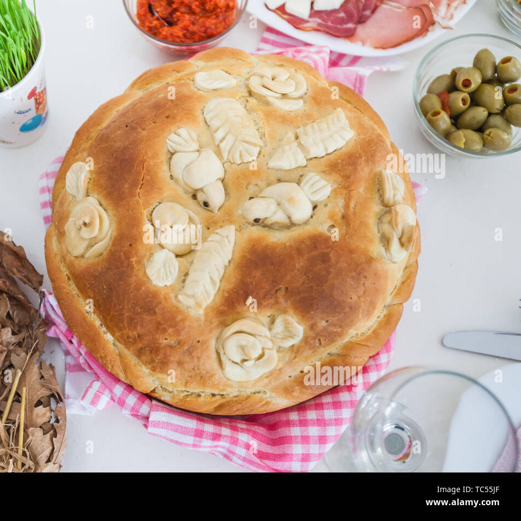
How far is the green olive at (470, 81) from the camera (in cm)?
55.6
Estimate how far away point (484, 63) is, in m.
0.567
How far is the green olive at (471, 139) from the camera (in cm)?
55.2
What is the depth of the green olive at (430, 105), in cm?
56.8
